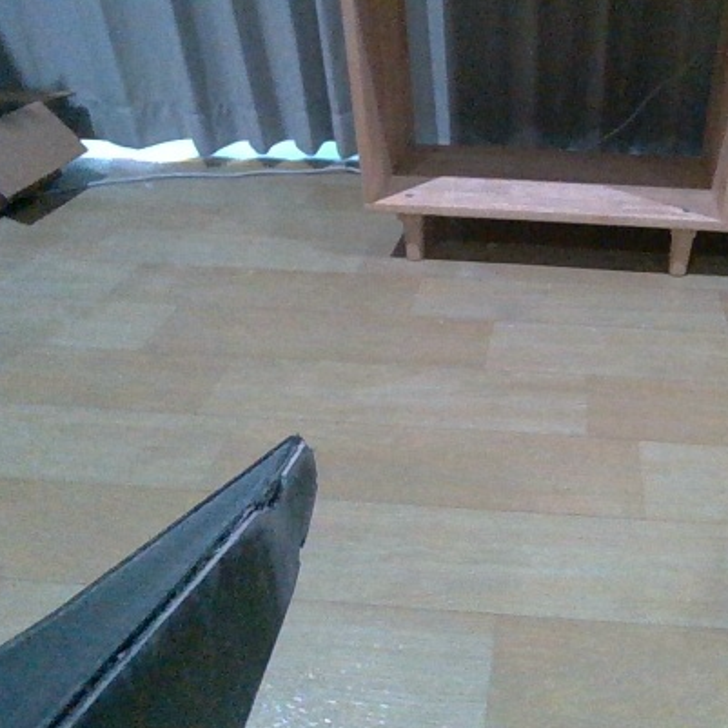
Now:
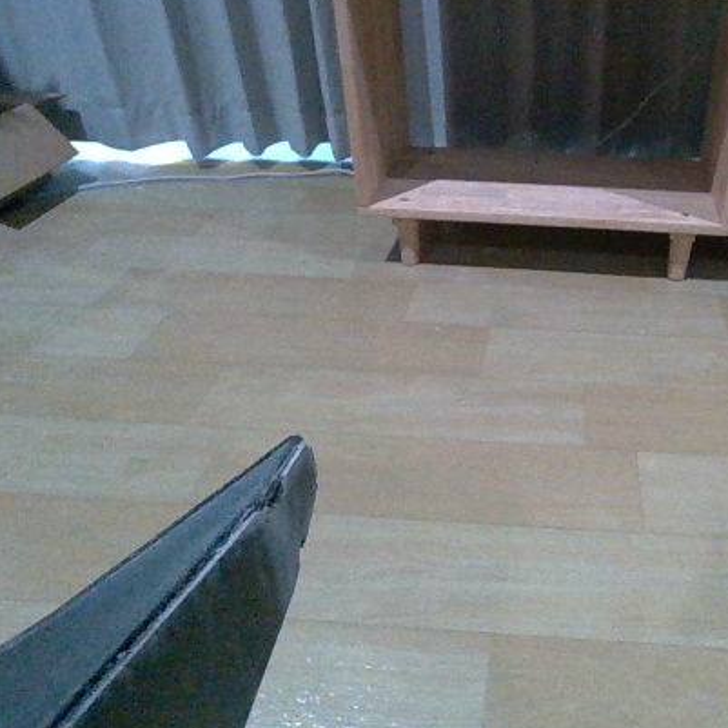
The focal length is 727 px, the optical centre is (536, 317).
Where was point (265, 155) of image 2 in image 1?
[271, 153]
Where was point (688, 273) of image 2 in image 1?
[689, 268]
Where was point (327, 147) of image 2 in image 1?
[333, 146]
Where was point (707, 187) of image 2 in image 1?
[708, 184]
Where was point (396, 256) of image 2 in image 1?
[401, 252]
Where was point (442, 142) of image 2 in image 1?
[446, 140]
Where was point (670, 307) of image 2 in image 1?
[671, 302]
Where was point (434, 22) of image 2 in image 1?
[439, 21]
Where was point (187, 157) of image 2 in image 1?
[194, 155]
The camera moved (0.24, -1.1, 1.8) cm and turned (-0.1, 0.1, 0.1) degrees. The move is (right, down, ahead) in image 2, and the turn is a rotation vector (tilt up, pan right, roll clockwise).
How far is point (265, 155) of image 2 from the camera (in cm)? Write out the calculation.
In image 1: (271, 153)
Lens distortion: small
Without the rotation = (271, 153) rotated by (0.1, -0.1, -0.1) degrees = (269, 152)
Shift in x = 269 - 265 = 4 px, too small to triangulate
Depth ≈ 162.1 cm
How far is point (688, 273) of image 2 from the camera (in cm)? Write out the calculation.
In image 1: (689, 268)
Lens distortion: small
Without the rotation = (689, 268) rotated by (0.1, -0.1, -0.1) degrees = (688, 266)
Shift in y = 266 - 273 = -7 px, too small to triangulate
Depth ≈ 124.6 cm
